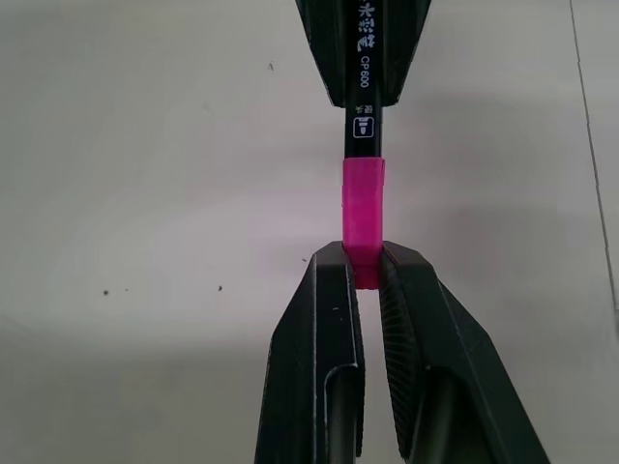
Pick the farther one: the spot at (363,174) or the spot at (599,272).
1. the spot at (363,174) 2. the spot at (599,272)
2. the spot at (599,272)
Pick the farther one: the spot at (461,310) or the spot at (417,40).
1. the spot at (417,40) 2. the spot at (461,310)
1. the spot at (417,40)
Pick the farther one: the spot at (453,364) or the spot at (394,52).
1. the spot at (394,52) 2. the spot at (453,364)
1. the spot at (394,52)
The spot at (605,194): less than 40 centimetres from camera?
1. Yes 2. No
1. Yes
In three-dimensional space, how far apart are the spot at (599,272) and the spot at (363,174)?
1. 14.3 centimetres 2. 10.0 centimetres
1. 14.3 centimetres
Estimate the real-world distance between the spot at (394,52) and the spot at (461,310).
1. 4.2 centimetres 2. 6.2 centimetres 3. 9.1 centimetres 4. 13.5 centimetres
2. 6.2 centimetres
